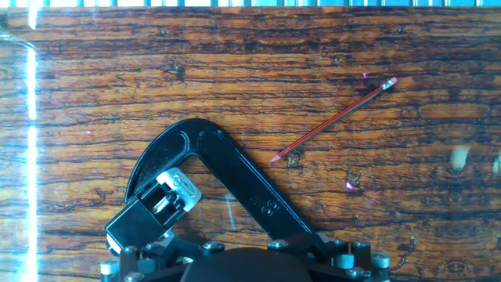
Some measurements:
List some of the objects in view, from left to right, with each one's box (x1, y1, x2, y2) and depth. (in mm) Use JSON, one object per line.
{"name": "black metal clamp", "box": [105, 119, 315, 253], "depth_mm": 353}
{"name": "red pencil", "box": [269, 78, 397, 163], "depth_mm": 427}

